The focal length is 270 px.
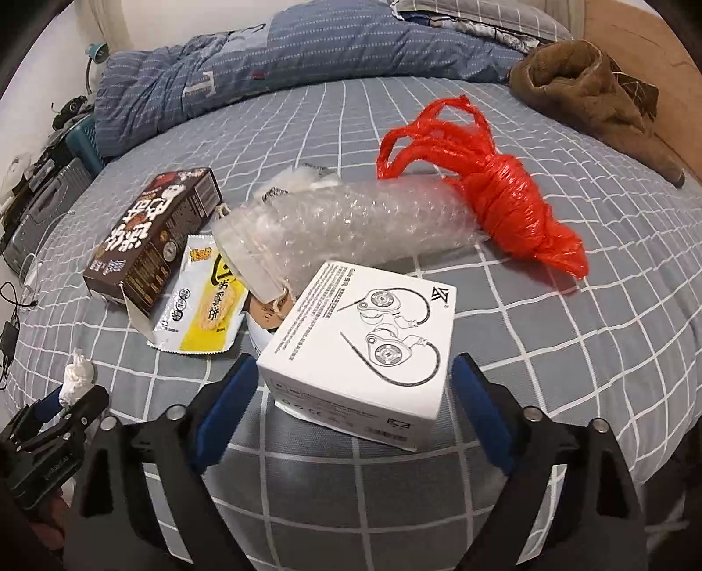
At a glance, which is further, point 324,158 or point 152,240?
point 324,158

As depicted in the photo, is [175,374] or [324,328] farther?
[175,374]

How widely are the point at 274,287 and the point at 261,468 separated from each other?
111mm

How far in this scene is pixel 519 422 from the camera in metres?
0.065

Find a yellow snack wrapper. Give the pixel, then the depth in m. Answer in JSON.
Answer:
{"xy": [205, 307], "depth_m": 0.177}

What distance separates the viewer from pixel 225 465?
11.1cm

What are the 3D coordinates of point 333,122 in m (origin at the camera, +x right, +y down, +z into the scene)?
(-0.039, -0.265, 0.379)

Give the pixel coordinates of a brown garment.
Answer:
(588, 96)

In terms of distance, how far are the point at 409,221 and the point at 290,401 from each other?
0.120 m

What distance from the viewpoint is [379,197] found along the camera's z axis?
6.28 inches

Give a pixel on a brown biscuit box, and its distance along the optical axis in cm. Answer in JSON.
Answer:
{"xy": [148, 242], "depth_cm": 16.8}

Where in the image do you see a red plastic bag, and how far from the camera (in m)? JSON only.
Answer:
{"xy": [496, 202], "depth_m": 0.158}

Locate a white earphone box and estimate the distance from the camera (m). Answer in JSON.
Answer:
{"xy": [363, 346], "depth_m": 0.102}

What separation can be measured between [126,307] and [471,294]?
11.43 inches

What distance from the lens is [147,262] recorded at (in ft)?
0.552

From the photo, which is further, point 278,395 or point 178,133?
point 178,133

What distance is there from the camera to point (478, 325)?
0.147 m

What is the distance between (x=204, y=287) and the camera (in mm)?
190

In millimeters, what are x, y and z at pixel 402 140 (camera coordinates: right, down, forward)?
(56, -185, 304)

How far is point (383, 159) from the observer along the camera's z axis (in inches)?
8.94

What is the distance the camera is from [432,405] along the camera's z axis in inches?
3.25

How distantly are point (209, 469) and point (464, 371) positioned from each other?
144 mm
